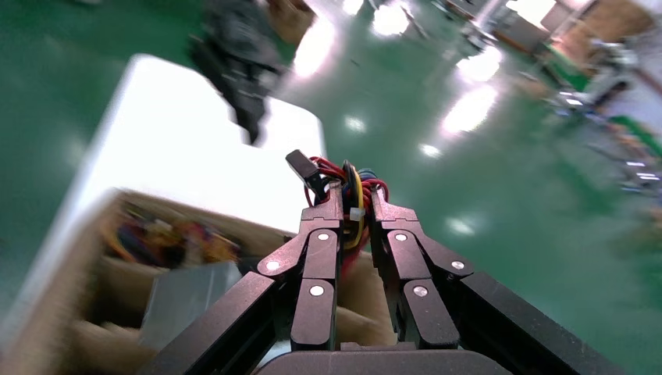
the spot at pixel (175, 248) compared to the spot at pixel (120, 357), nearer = spot at pixel (120, 357)
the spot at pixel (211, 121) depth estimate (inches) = 34.7
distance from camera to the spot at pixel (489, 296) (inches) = 3.4
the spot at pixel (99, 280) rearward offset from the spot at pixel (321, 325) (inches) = 12.0
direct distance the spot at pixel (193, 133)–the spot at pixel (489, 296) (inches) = 33.4
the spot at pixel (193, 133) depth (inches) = 32.6
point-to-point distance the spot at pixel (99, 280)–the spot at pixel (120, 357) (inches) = 3.6
